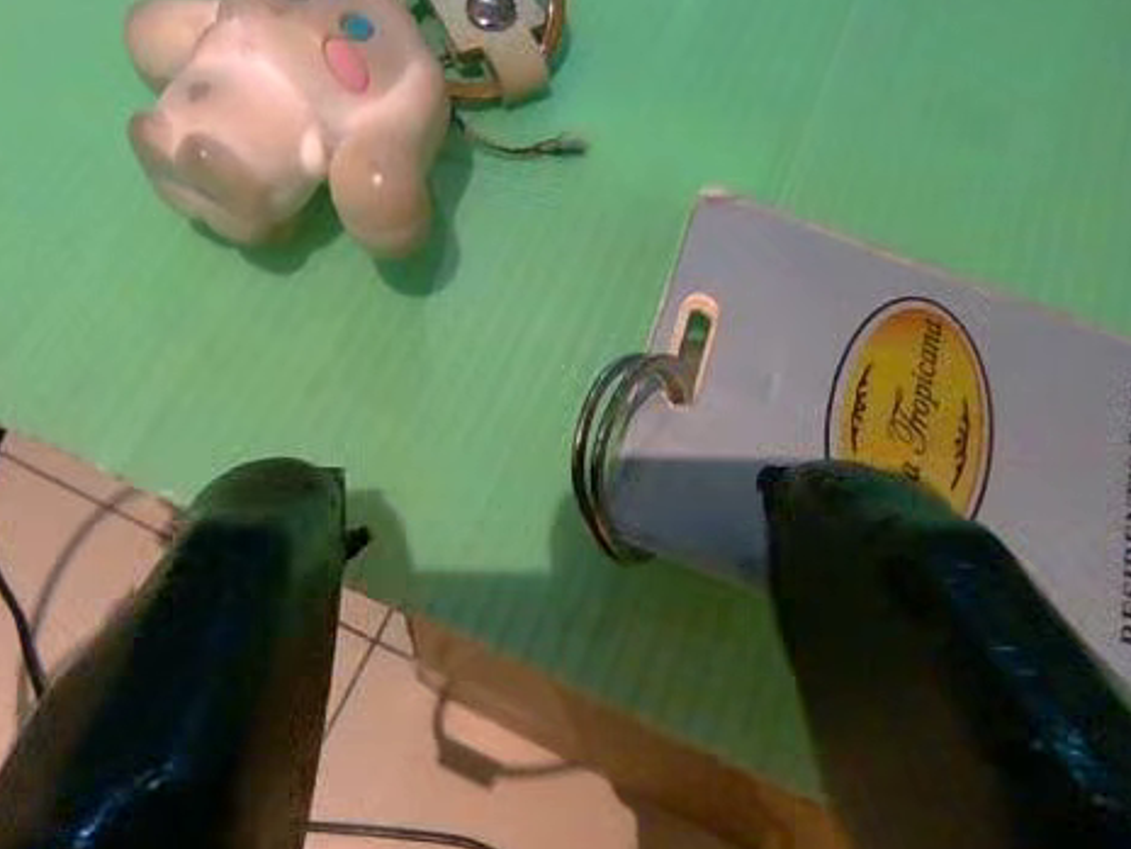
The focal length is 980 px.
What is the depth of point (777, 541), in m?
0.108
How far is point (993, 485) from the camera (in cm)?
10.3
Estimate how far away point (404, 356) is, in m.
0.127
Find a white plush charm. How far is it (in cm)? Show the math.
Location: (297, 81)
Endpoints: (160, 94), (446, 119)
Apparent size = sqrt((446 - 160)^2 + (119 - 94)^2) = 287 px
Physical size: about 3.6 cm
Distance = focal length * physical size / apparent size = 980 * 3.6 / 287 = 12.3 cm
